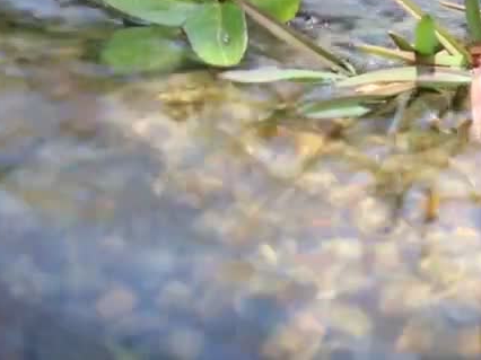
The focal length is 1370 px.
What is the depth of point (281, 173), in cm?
48.3
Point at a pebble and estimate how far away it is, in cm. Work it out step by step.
Position in the image: (116, 303)
Endpoints: (97, 312), (136, 295)
Apparent size = sqrt((136 - 97)^2 + (312 - 295)^2) = 43 px
True size ≈ 1.3 cm
Distance from the camera = focal length * true size / apparent size = 1370 * 1.3 / 43 = 41.4 cm
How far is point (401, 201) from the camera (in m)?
0.468
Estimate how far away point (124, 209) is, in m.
0.459
